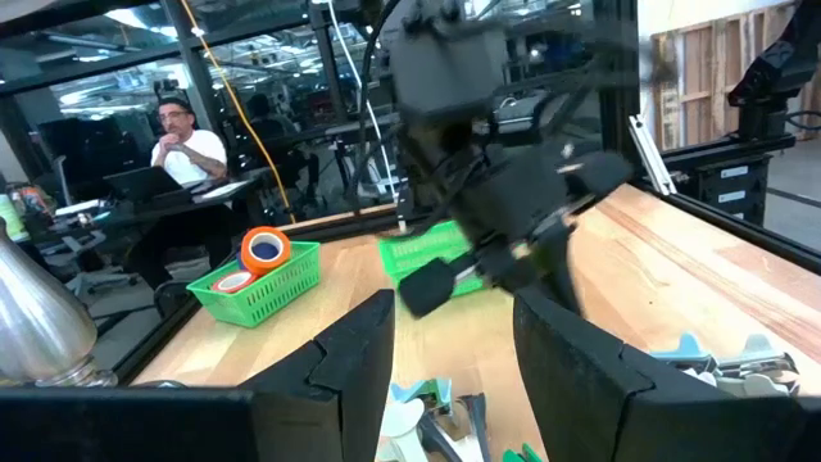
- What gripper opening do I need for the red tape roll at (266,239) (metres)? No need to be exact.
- 0.06 m
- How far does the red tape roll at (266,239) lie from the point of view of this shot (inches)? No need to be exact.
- 22 in
